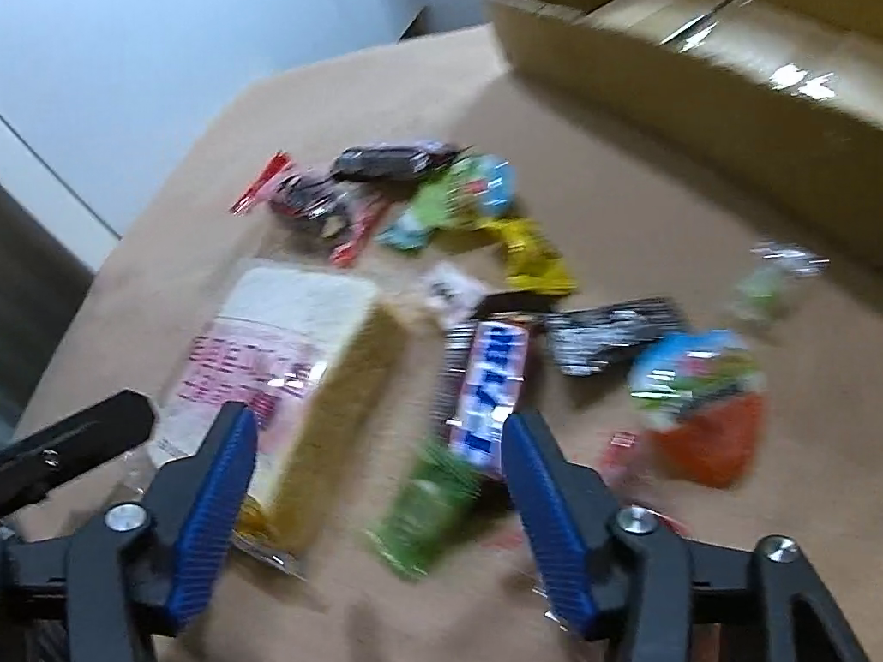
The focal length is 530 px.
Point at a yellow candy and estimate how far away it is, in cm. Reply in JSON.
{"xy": [531, 255], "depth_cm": 19.6}
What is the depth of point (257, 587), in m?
0.173
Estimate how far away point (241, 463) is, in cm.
10.3
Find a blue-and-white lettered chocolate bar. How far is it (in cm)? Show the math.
Pixel: (492, 392)
Endpoints: (460, 389), (516, 404)
Apparent size = √((516 - 460)² + (404 - 389)²) = 58 px
Actual size ≈ 1.9 cm
Distance = focal length · actual size / apparent size = 530 · 1.9 / 58 = 17.4 cm
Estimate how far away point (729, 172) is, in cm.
18.4
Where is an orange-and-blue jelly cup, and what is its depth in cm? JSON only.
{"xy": [702, 409], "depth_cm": 12.7}
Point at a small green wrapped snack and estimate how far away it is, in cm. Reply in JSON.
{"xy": [423, 512], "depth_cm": 15.3}
